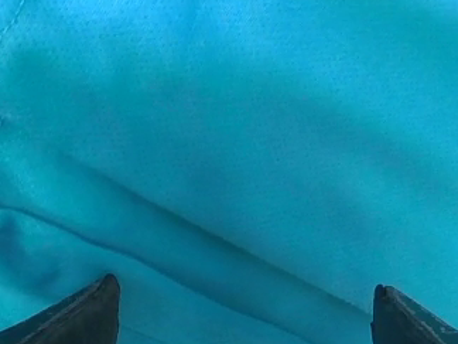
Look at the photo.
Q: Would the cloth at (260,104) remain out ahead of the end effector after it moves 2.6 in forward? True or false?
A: False.
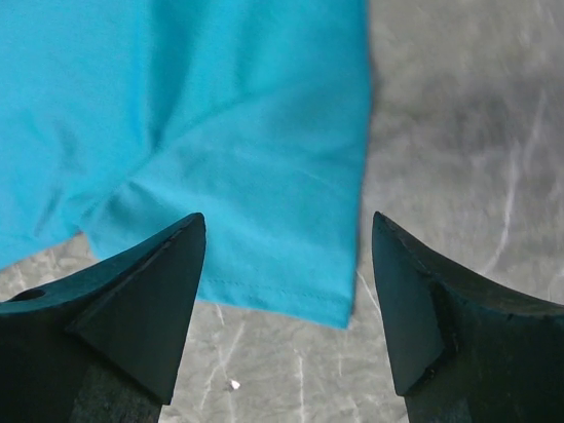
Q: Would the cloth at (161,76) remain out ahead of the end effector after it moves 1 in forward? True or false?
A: True.
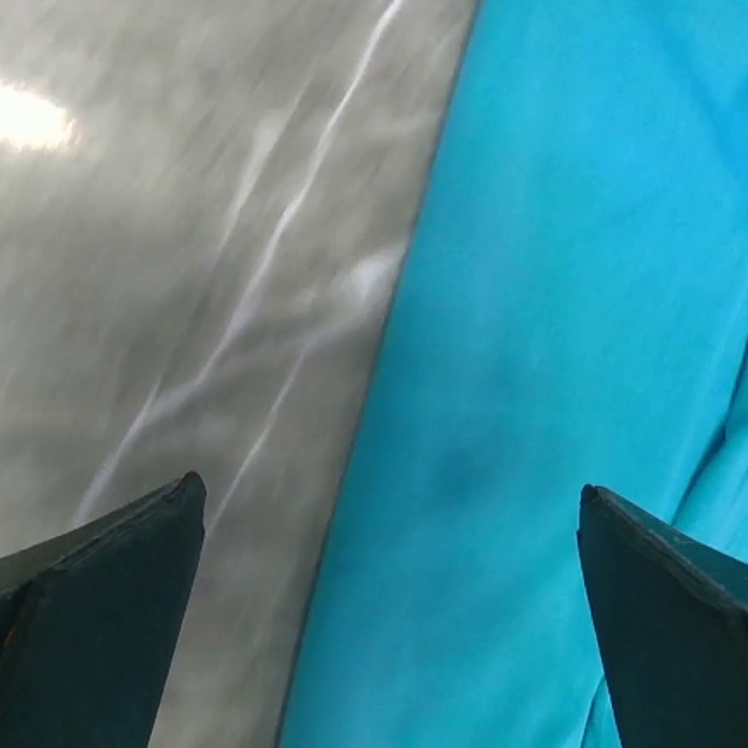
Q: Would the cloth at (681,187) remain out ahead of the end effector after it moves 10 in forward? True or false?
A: False.
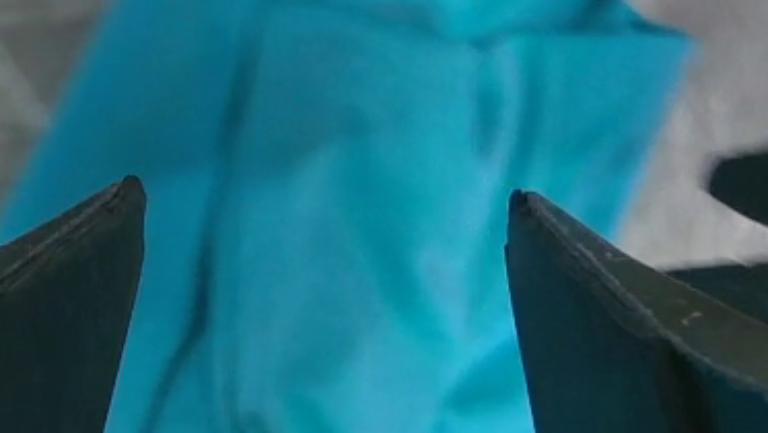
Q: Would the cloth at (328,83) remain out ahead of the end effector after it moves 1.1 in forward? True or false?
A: True.
